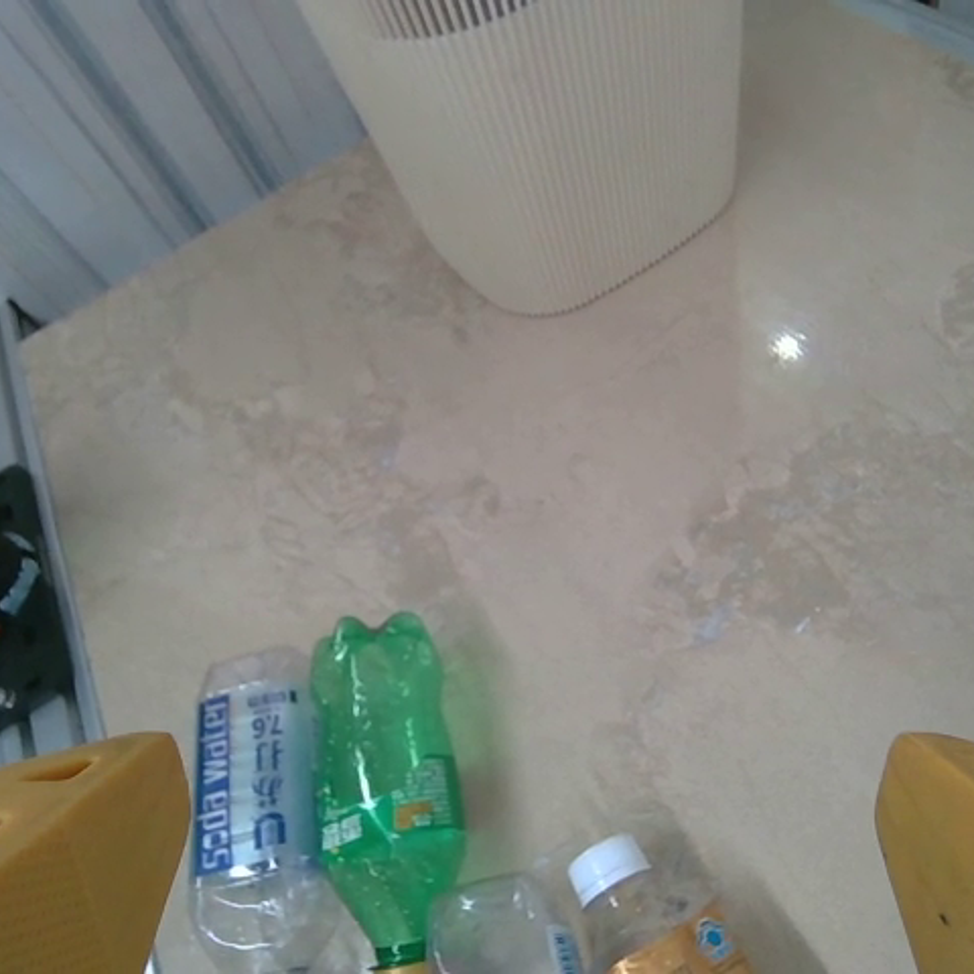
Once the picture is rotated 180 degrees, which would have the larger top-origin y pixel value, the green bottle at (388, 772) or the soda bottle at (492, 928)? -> The green bottle.
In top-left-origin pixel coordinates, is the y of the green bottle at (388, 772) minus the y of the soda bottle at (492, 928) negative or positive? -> Negative.
